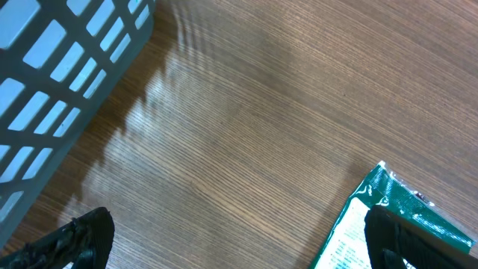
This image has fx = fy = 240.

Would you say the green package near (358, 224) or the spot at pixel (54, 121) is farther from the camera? the green package near (358, 224)
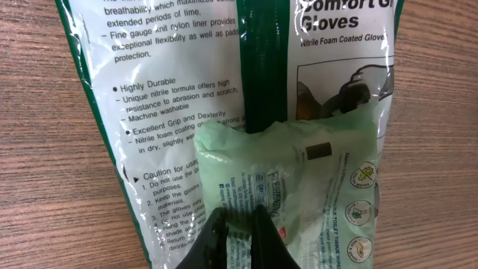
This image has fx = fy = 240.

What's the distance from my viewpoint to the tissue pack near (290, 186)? 9.3 cm
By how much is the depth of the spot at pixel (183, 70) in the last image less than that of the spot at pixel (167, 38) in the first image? 17.6 cm
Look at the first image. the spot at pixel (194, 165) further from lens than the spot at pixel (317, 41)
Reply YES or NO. NO
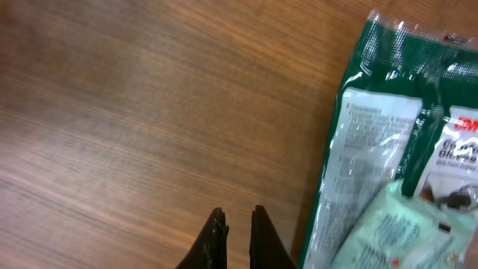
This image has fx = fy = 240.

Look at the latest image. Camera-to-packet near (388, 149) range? 16.4 cm
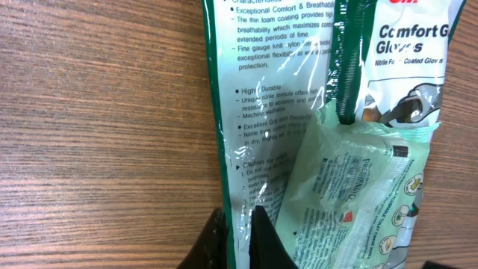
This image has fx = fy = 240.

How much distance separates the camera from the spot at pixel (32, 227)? 10.5 cm
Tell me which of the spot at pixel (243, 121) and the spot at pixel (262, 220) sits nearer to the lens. the spot at pixel (262, 220)
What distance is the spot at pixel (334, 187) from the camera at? 11.1 cm
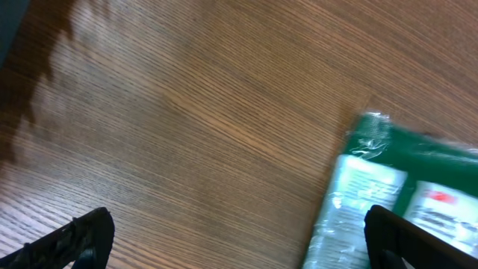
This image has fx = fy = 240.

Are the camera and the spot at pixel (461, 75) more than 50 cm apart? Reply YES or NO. NO
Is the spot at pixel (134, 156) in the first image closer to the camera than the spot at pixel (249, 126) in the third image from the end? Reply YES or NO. NO
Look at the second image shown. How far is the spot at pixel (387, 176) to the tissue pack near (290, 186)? 9.8 cm
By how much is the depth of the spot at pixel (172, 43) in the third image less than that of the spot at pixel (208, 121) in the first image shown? 9.7 cm
